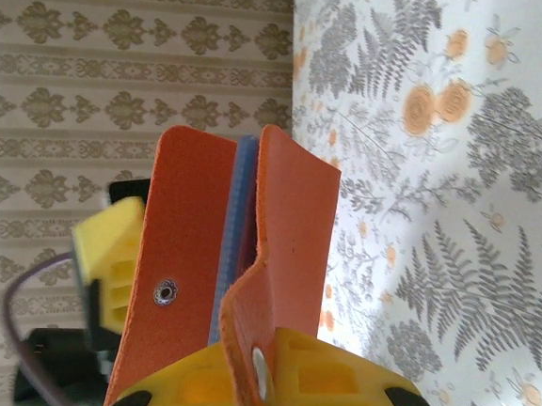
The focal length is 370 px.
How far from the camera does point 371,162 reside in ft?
1.244

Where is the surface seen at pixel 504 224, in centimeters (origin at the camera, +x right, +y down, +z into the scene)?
(14.1, 1.3, 22.3)

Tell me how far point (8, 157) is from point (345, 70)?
57.6 cm

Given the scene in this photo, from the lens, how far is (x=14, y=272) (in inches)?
24.98

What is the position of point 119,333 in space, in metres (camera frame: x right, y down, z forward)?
(-0.071, 0.061, 0.169)

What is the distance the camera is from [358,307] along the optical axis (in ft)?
1.347

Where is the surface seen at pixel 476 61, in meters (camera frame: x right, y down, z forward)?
(0.135, -0.093, 0.243)

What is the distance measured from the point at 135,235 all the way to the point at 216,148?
0.218 ft

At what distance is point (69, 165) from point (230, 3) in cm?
41.9

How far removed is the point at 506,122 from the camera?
22.1cm

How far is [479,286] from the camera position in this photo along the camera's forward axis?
24.2 centimetres

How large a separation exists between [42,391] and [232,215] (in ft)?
0.709

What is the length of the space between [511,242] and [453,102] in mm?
106

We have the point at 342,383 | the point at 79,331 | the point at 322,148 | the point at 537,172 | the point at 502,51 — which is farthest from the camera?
the point at 322,148

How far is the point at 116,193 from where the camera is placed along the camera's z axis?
0.259 metres

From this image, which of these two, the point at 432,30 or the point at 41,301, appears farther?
the point at 41,301

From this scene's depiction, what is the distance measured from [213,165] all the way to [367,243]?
0.304 metres

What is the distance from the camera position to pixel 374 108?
374 mm

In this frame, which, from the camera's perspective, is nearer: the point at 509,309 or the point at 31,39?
the point at 509,309

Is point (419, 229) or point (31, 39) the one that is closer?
point (419, 229)

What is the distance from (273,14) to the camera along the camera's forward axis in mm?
704

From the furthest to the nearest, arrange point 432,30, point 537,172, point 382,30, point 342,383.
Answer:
point 382,30 > point 432,30 > point 537,172 > point 342,383

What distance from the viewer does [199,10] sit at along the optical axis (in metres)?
0.673
